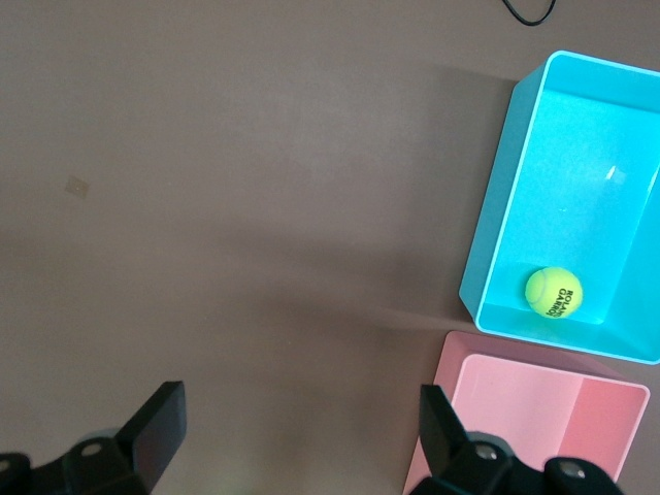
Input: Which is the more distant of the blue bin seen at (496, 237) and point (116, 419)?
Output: point (116, 419)
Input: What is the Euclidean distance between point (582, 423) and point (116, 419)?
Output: 27.6 in
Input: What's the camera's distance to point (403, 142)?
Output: 20.9 in
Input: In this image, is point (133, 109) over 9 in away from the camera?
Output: yep
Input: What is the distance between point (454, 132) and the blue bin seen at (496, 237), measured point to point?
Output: 6.3 in
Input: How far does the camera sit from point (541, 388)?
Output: 23.4 in
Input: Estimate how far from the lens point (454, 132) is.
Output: 20.8 in
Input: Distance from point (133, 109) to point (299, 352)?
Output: 15.9 in
